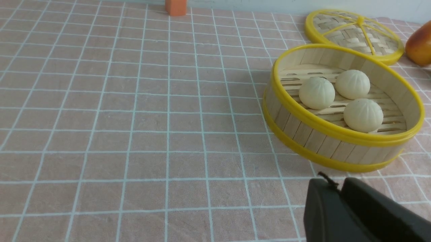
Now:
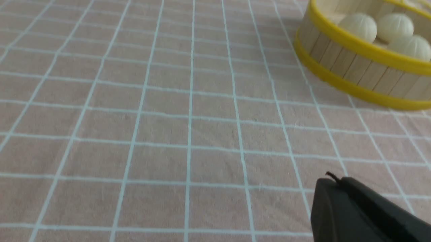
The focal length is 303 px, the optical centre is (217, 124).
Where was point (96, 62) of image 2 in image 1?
[79, 157]
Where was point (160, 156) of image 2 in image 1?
out of view
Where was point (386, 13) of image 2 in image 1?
[347, 64]
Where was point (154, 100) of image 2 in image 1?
[133, 195]
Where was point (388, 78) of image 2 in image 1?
[343, 150]
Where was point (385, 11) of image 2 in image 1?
[346, 61]
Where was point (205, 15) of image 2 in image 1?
[180, 82]
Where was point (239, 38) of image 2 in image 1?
[211, 105]
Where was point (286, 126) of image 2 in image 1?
[253, 208]
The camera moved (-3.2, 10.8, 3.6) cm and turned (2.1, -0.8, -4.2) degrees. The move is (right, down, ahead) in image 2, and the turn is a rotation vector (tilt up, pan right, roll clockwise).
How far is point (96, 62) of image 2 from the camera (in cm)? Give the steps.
Match in image 1: (79, 157)
Lens distortion: small
Corrected for the turn = (79, 157) rotated by (-2.1, 0.8, 4.2) degrees = (81, 158)
Disparity in y = 158 - 62 = 96 px
Pixels from centre = 158 - 124 = 34 px
Depth = (focal length × move down - pixels from centre × move ahead) / disparity = (303 × 10.8 - 34 × 3.6) / 96 = (3272.4 - 122.4) / 96 = 3150 / 96 = 32.8 cm
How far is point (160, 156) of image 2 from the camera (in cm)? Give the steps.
Match in image 1: out of view, so can't triangulate
Estimated depth ≈ 25.0 cm
